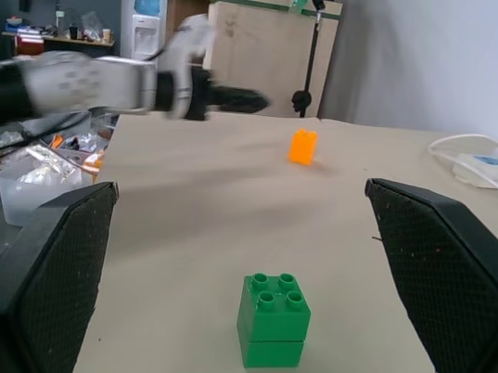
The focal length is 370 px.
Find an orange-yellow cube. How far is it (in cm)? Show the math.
Position in the image: (302, 146)
Edge pixels: (299, 163), (307, 130)
Apparent span = √((307 - 299)² + (163 - 130)²) = 34 px
Real span ≈ 5.1 cm
Depth = focal length × real span / apparent span = 370 × 5.1 / 34 = 55.5 cm
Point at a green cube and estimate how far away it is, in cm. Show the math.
Position in the image: (274, 320)
Edge pixels: (274, 276), (274, 340)
Apparent span = 340 - 276 = 64 px
Real span ≈ 3.7 cm
Depth = focal length × real span / apparent span = 370 × 3.7 / 64 = 21.4 cm
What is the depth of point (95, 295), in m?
0.085
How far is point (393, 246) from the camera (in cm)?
9.1
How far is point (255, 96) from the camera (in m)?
0.434
